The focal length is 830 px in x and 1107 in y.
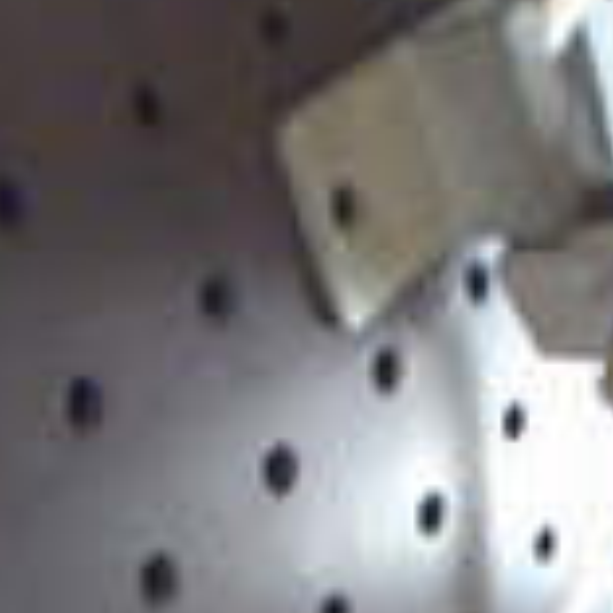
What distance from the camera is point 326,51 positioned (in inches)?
5.46

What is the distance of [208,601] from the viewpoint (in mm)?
132

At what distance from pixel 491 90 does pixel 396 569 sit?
69 mm

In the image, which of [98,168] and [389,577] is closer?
[98,168]

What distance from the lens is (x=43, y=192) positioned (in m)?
0.115

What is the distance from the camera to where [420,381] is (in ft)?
0.504

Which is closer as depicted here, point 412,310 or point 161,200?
point 161,200

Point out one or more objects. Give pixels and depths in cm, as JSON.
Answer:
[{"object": "bracket", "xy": [444, 145], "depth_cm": 14.4}]

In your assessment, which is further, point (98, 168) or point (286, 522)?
point (286, 522)

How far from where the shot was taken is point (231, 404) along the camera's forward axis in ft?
0.436

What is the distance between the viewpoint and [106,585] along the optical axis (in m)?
0.123

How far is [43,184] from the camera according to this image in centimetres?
11.5

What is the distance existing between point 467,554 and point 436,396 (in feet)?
0.088

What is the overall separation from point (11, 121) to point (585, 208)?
0.302ft

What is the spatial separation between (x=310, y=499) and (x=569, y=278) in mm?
53

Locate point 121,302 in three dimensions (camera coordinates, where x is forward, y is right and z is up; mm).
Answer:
(122, -28, 0)

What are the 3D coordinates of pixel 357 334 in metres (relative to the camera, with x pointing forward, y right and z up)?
(0.145, 0.009, -0.004)

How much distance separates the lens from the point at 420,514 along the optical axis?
166 millimetres
